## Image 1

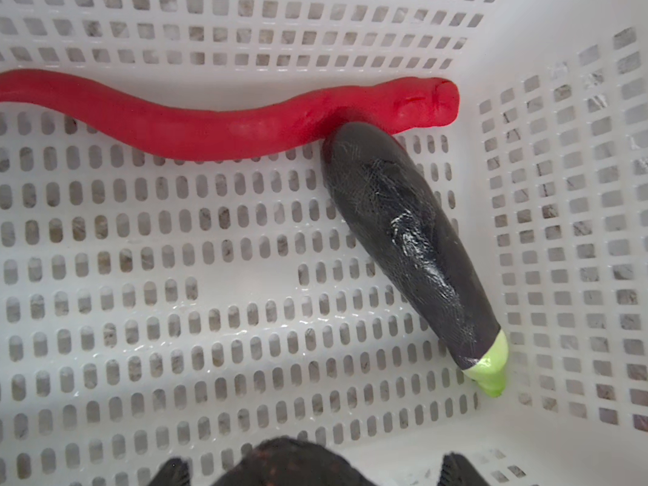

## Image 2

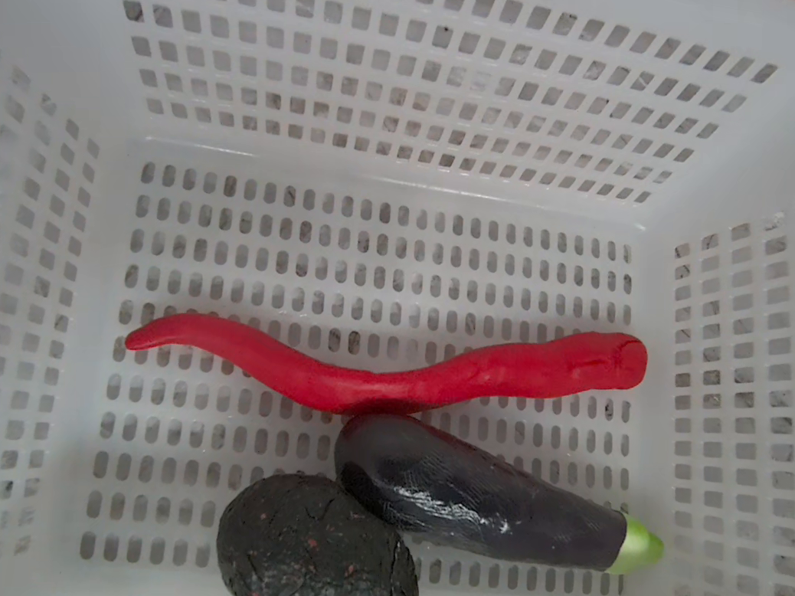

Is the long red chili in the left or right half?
Right.
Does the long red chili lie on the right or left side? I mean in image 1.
Left.
